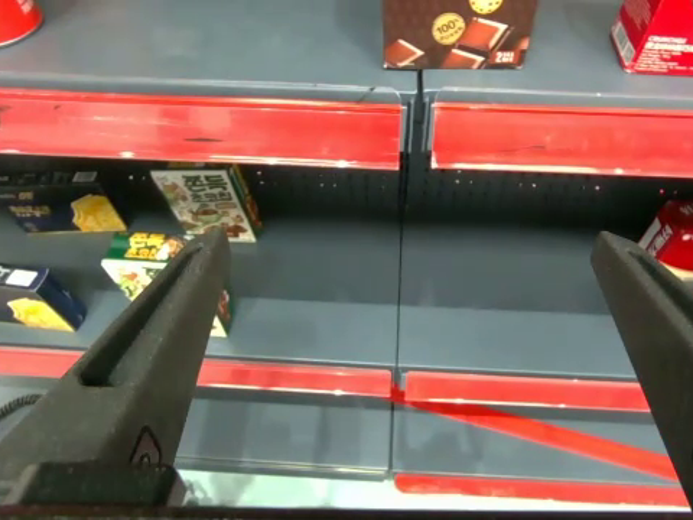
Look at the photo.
Operator: For this image, is the camera closer to the spot at pixel [81, 265] or not, when compared with the spot at pixel [612, 373]? (Y/N)
Robot: N.
Operator: Which has the lower depth value, the spot at pixel [9, 325] or the spot at pixel [513, 55]?
Robot: The spot at pixel [513, 55] is closest.
Operator: What's the camera depth reading for the spot at pixel [672, 213]?
Robot: That's 0.590 m.
Operator: Does the spot at pixel [275, 358] lie beyond 0.3 m of the camera? (Y/N)
Robot: Y.
Operator: What distance separates the spot at pixel [556, 52] from the spot at pixel [275, 358]?
Robot: ~0.470 m
